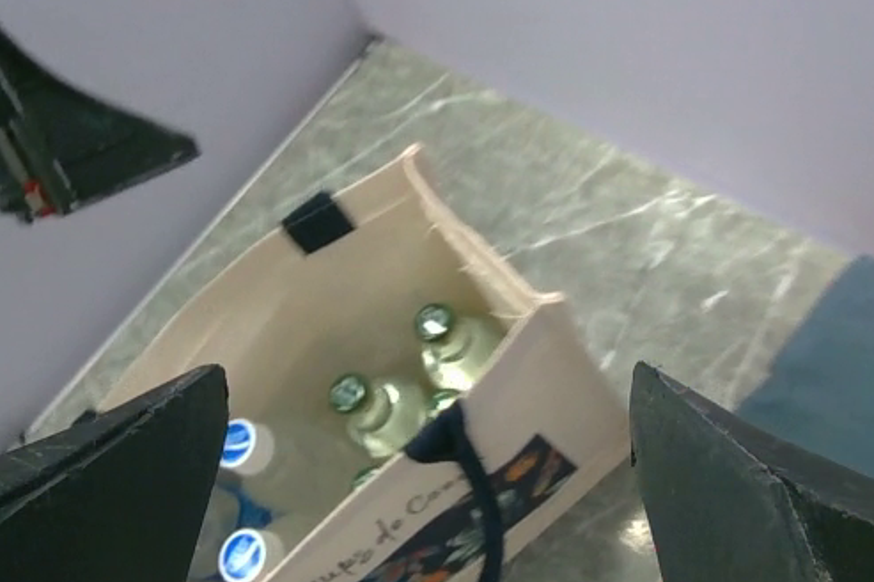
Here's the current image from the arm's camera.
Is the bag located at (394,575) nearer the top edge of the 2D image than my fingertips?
no

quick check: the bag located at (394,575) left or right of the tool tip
left

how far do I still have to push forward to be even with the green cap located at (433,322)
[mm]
194 mm

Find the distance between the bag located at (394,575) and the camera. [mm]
431 mm

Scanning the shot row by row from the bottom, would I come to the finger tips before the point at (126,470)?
no

